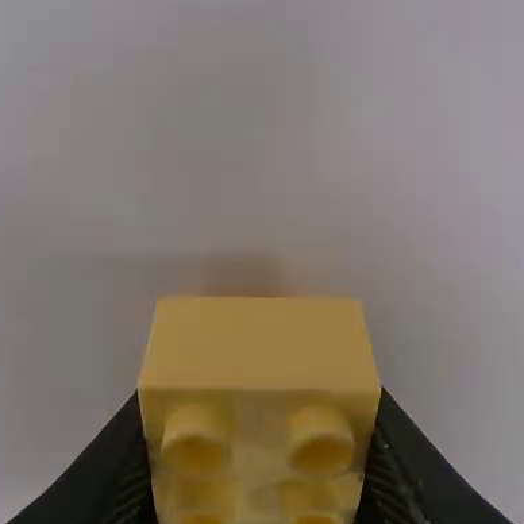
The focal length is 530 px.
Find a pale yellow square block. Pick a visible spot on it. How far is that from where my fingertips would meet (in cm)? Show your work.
Where the fingertips would meet: at (257, 411), depth ≈ 9.5 cm
Pale yellow square block: at (259, 389), depth ≈ 7.1 cm
Forward = object depth - fingertip depth = 7.1 - 9.5 = -2.4 cm
Right of the fingertips ≈ 0.0 cm
Down from the fingertips ≈ -1.2 cm
Straight-line distance = sqrt(forward^2 + right^2 + down^2) = sqrt((-2.4)^2 + 0.0^2 + (-1.2)^2) = 2.7 cm
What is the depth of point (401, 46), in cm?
9.9
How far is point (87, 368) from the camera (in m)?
0.11
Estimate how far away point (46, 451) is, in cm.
12.0
